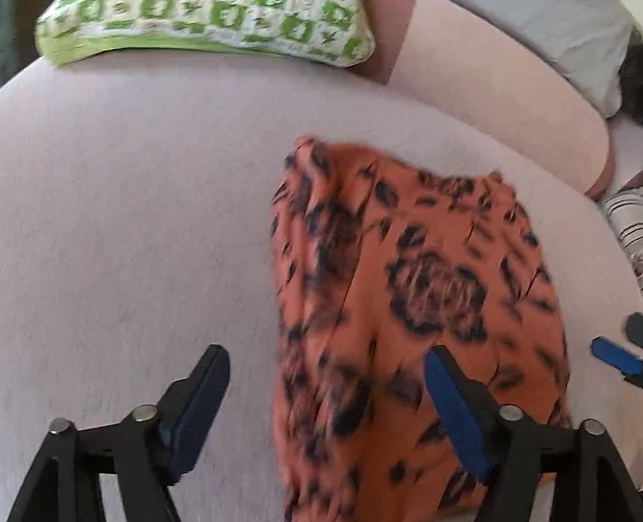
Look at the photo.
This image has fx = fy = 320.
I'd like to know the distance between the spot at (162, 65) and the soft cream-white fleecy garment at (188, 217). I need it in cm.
I'd need a view that shows the soft cream-white fleecy garment, and this one doesn't.
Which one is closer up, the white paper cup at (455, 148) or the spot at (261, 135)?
I'd need a view that shows the white paper cup, and this one doesn't.
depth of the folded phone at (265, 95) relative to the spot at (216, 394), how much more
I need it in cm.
I don't see any folded phone in this image.
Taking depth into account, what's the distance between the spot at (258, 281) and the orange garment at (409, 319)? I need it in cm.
~9.9 centimeters
